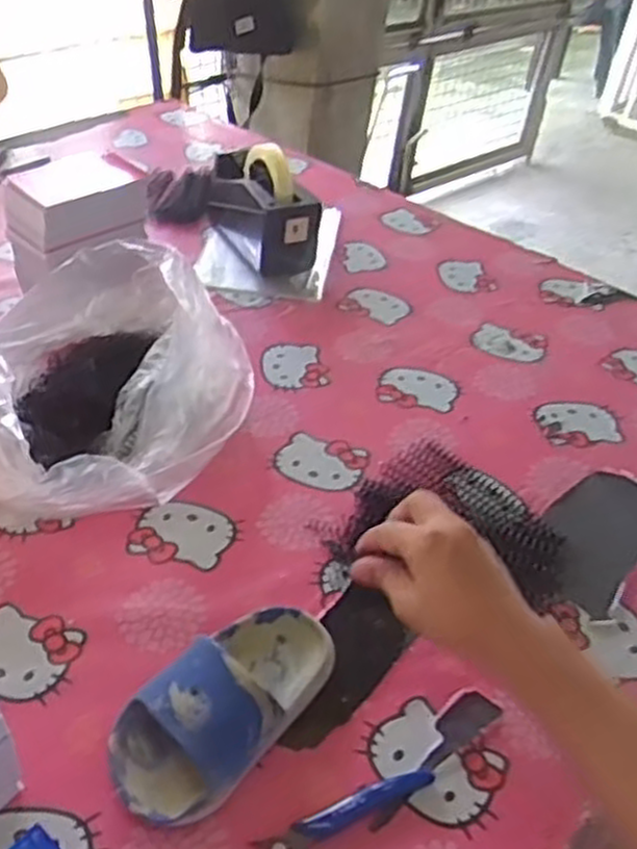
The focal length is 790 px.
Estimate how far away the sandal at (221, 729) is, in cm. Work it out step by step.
Opposite edges: (300, 610), (127, 809)
True size ≈ 17.1 cm
Size in pixels = sqrt((300 - 127)^2 + (809 - 610)^2) = 264 px
Distance = focal length * true size / size in pixels = 790 * 17.1 / 264 = 51.2 cm
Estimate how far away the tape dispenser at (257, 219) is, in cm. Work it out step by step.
Opposite edges: (265, 142), (265, 279)
True size ≈ 17.5 cm
Size in pixels = 279 - 142 = 137 px
Distance = focal length * true size / size in pixels = 790 * 17.5 / 137 = 100.9 cm
